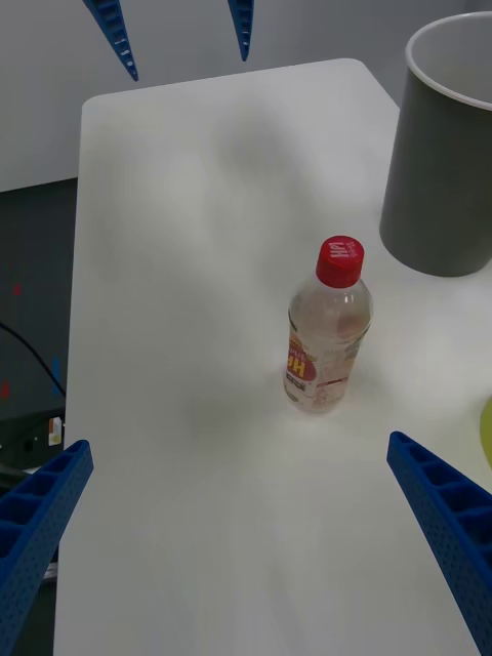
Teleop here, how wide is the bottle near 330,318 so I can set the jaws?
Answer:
Around 6.1 centimeters
